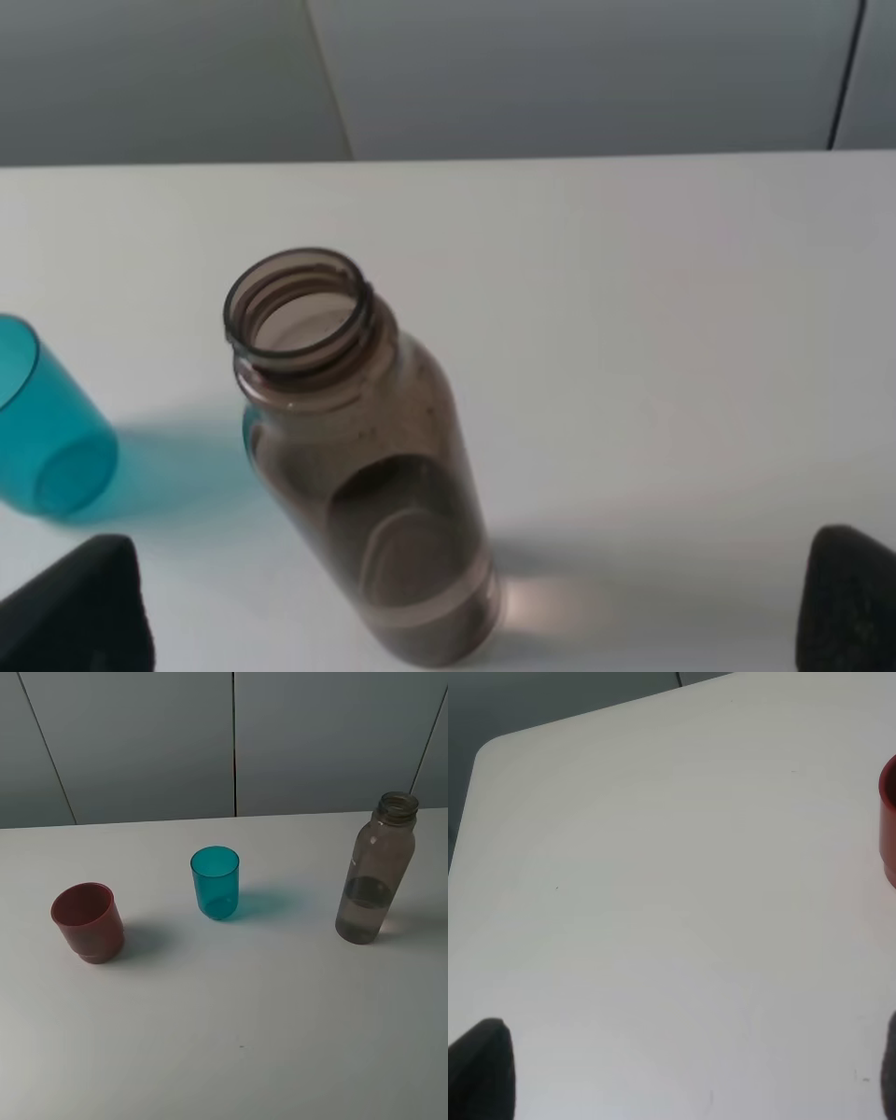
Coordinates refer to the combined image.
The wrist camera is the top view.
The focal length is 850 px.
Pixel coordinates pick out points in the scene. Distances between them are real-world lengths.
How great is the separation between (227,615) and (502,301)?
0.215 m

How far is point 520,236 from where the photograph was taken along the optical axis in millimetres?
507

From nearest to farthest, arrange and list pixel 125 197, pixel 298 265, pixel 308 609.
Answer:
1. pixel 298 265
2. pixel 308 609
3. pixel 125 197

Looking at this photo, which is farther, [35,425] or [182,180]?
[182,180]

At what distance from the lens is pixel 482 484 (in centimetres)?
41.5

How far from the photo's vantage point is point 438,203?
0.531 meters

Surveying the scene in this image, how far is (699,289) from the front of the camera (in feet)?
1.532

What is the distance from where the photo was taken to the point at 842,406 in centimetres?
41.7

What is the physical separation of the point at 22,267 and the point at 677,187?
1.339ft

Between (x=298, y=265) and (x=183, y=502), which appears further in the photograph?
(x=183, y=502)

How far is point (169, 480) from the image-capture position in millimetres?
439

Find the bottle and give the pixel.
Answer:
[366,462]

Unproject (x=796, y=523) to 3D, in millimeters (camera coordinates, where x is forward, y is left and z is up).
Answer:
(386, -155, -84)

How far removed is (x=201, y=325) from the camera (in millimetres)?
497

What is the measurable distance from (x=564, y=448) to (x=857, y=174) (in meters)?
0.248

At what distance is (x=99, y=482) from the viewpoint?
0.438m

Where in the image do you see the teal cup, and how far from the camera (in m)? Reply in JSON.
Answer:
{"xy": [43, 434], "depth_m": 0.401}

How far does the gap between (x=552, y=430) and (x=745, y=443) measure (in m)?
0.092

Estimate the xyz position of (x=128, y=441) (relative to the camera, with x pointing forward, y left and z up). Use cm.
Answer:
(45.6, 17.2, -5.5)
